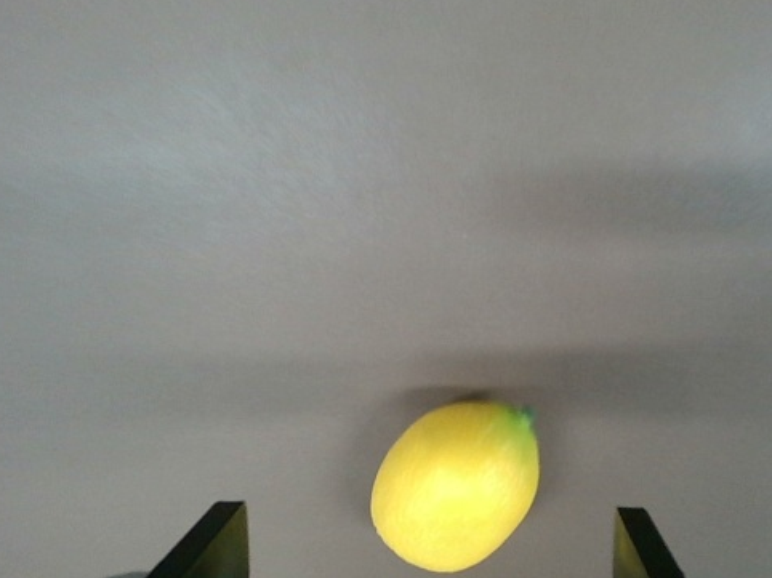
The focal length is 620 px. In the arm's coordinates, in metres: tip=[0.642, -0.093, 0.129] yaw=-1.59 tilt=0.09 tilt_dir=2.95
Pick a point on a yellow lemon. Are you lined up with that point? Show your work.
Yellow lemon: at (457, 481)
Spot straight below the gripper: (447, 425)
Gap right in the image ≈ 0.003 m
Gap up in the image ≈ -0.016 m
Image right, in the arm's axes = (cos(yaw), sin(yaw)) = (cos(-1.59), sin(-1.59)) = (-0.019, -1.000)
Image up, in the arm's axes = (-sin(yaw), cos(yaw)) = (1.000, -0.019)
Move = gap right × image right + gap up × image up = 0.003 × (-0.019, -1.000) + (-0.016) × (1.000, -0.019) = (-0.016, -0.003) m
Goal = tip + move = (0.642, -0.093) + (-0.016, -0.003) = (0.626, -0.096) m
Distance to move = √((-0.016)² + (-0.003)²) = 0.016 m
Lined up (within 0.02 m)? 0.016 < 0.02, so yes
